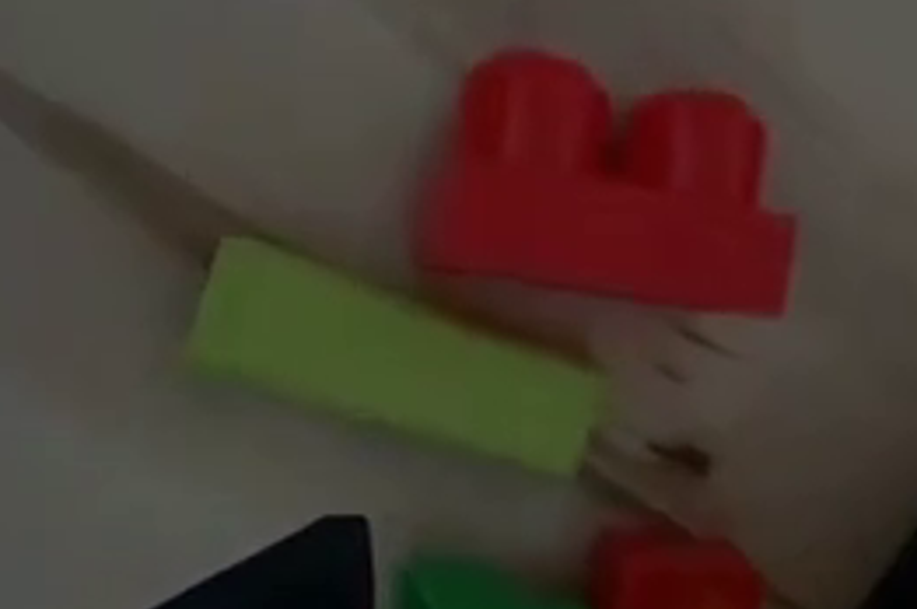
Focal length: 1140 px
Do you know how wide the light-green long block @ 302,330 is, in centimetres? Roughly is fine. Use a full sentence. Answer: The real width of the light-green long block @ 302,330 is roughly 2 centimetres.
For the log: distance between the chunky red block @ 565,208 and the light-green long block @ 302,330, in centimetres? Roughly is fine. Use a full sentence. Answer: Measured in 3D, the distance from the chunky red block @ 565,208 to the light-green long block @ 302,330 is 5 centimetres.
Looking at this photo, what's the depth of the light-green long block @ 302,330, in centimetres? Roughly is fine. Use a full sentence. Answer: Along the camera's viewing axis, the light-green long block @ 302,330 is 20 centimetres out.
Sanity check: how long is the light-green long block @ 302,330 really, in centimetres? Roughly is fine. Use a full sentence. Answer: A ruler laid along the light-green long block @ 302,330 would read about 7 centimetres.
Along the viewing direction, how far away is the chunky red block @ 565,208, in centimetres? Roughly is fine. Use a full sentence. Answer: The camera sees the chunky red block @ 565,208 at a depth of 19 centimetres.
